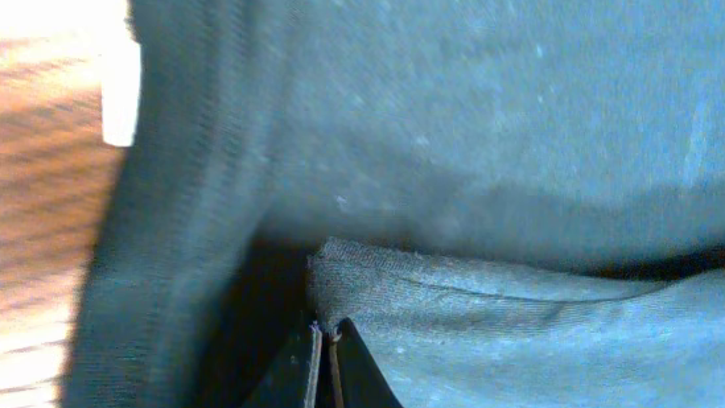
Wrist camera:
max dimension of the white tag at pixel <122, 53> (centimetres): 3
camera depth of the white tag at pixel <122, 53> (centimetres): 11
